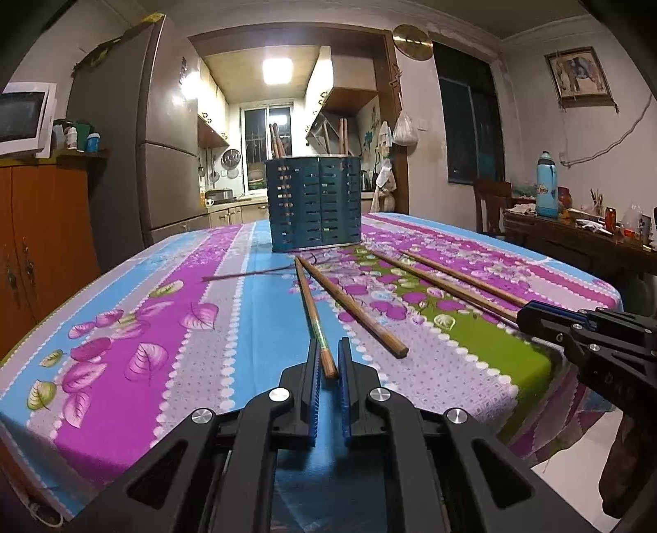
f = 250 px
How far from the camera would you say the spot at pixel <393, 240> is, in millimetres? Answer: 421 mm
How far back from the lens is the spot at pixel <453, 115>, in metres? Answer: 1.516 m
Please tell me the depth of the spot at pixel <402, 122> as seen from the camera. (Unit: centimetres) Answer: 138.0 cm
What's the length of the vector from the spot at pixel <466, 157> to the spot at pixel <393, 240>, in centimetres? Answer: 185.4 cm
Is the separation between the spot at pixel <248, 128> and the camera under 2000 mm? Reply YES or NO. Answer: NO
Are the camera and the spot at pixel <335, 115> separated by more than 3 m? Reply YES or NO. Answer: NO
